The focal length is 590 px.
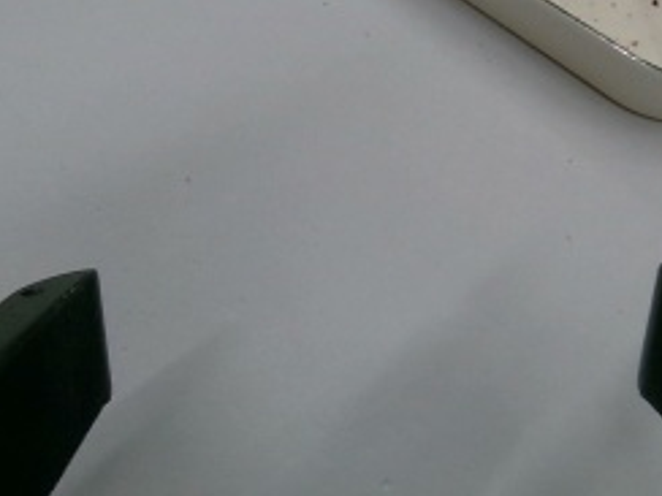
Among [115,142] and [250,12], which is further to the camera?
[250,12]

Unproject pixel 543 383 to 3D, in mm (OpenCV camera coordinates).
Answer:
(43, 28, 121)

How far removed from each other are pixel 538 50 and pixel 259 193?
0.095 m

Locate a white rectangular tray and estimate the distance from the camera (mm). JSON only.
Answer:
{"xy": [606, 55], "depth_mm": 154}

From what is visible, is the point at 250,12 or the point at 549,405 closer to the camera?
the point at 549,405

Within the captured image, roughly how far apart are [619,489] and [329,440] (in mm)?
55

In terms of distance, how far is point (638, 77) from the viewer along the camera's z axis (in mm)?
151

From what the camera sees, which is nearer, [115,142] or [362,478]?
[362,478]

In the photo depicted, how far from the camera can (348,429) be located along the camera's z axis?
0.113 meters

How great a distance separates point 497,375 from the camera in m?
0.121

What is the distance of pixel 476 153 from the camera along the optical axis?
0.153 m

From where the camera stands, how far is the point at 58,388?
7.6 centimetres

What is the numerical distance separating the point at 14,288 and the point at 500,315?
0.105 meters

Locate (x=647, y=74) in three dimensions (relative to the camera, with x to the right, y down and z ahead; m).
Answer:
(0.079, -0.043, 0.149)

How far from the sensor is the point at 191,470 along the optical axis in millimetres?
106

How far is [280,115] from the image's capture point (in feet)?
0.509

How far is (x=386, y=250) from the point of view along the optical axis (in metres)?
0.135

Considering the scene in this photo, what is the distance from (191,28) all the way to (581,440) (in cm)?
14.7
